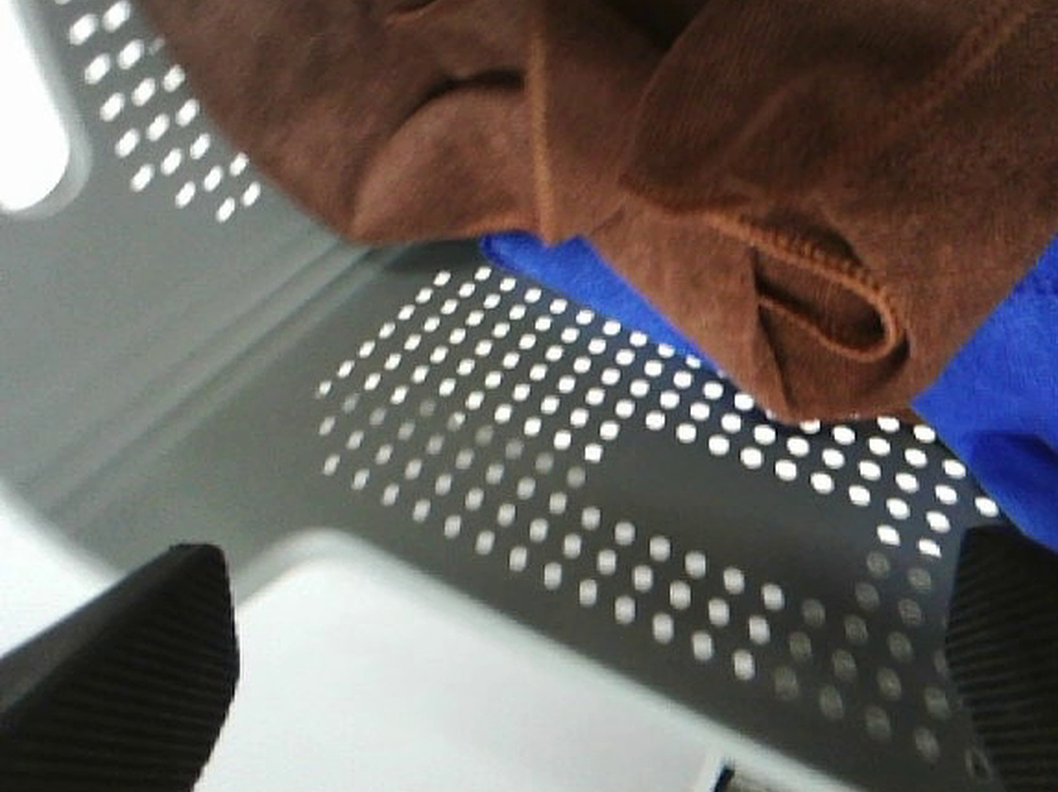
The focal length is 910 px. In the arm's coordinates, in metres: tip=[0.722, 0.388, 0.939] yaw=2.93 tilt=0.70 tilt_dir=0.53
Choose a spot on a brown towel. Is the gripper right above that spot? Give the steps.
Brown towel: pixel (739, 124)
Spot straight below the gripper: (883, 171)
Gap right in the picture ~ -0.025 m
Gap up in the picture ~ 0.014 m
Picture right, in the arm's axes = (cos(yaw), sin(yaw)) = (cos(2.93), sin(2.93)) = (-0.978, 0.210)
Picture up, in the arm's axes = (-sin(yaw), cos(yaw)) = (-0.210, -0.978)
Move = gap right * picture right + gap up * picture up = -0.025 * (-0.978, 0.210) + 0.014 * (-0.210, -0.978) = (0.022, -0.019) m
Goal = tip + move = (0.722, 0.388) + (0.022, -0.019) = (0.744, 0.369) m
Length of the move = sqrt(0.022**2 + (-0.019)**2) = 0.029 m
Lined up (within 0.02 m)? 0.029 >= 0.02, so no
